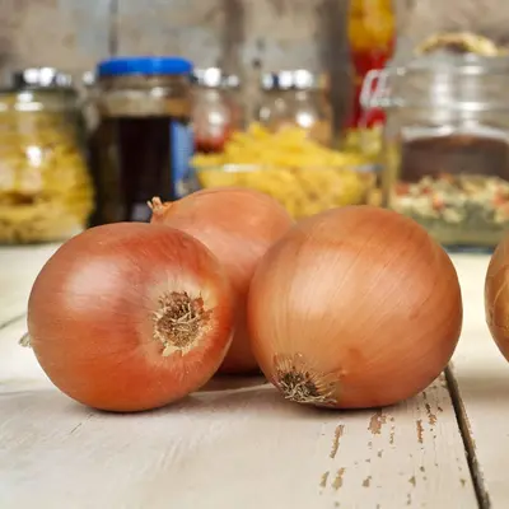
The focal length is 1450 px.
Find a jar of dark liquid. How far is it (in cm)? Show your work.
Location: (140, 135)
Edges: (129, 220), (152, 57)
Size in pixels = sqrt((152 - 129)^2 + (220 - 57)^2) = 165 px
Actual size: about 11.9 cm
Distance from the camera = focal length * actual size / size in pixels = 1450 * 11.9 / 165 = 104.6 cm
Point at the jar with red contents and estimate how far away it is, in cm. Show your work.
Location: (215, 108)
Edges: (213, 152), (216, 68)
Size in pixels = sqrt((216 - 213)^2 + (152 - 68)^2) = 84 px
Actual size: about 6.5 cm
Distance from the camera = focal length * actual size / size in pixels = 1450 * 6.5 / 84 = 112.2 cm
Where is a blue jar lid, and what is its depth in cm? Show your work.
Location: (144, 66)
Edges: (97, 68), (192, 65)
Size in pixels = sqrt((192 - 97)^2 + (68 - 65)^2) = 95 px
Actual size: about 6.8 cm
Distance from the camera = focal length * actual size / size in pixels = 1450 * 6.8 / 95 = 103.8 cm
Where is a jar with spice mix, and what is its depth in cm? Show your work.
Location: (456, 143)
Edges: (438, 54), (479, 244)
Size in pixels = sqrt((479 - 438)^2 + (244 - 54)^2) = 194 px
Actual size: about 13.4 cm
Distance from the camera = focal length * actual size / size in pixels = 1450 * 13.4 / 194 = 100.2 cm
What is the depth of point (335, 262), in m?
0.601
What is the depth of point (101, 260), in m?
0.599
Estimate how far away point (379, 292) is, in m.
0.596
